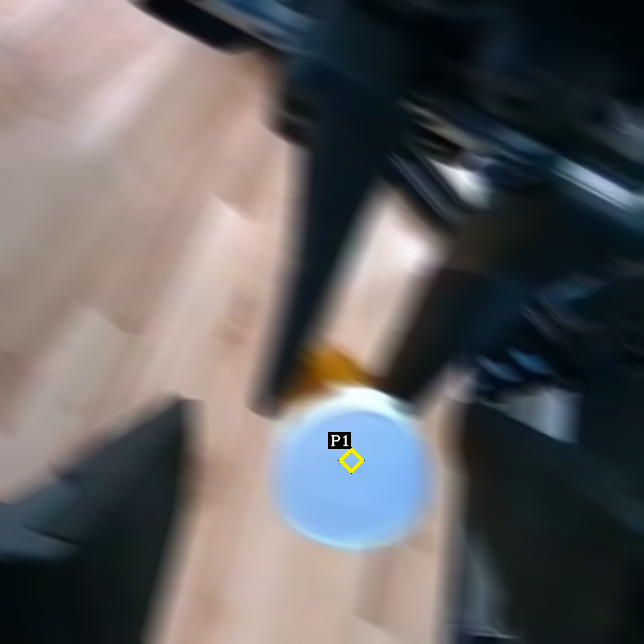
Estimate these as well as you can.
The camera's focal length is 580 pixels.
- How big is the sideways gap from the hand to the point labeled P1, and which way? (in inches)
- Maybe 0.1 inches to the right.
